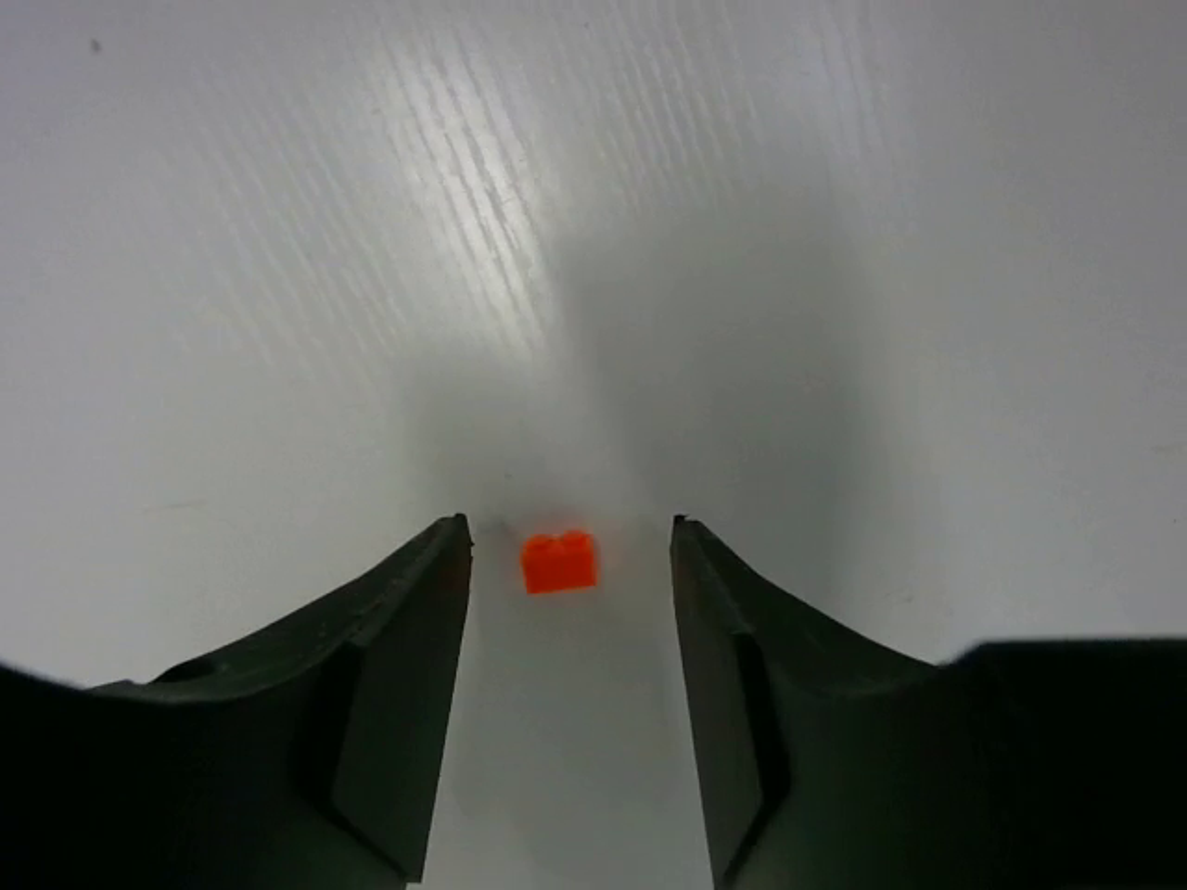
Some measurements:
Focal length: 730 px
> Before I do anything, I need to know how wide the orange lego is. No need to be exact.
17 millimetres
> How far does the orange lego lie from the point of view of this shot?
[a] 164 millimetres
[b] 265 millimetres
a
